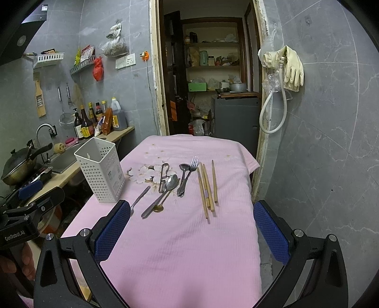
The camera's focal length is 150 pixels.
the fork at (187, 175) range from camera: 46.3 centimeters
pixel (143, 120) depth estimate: 99.8 centimeters
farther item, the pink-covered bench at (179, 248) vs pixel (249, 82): Pixel (249, 82)
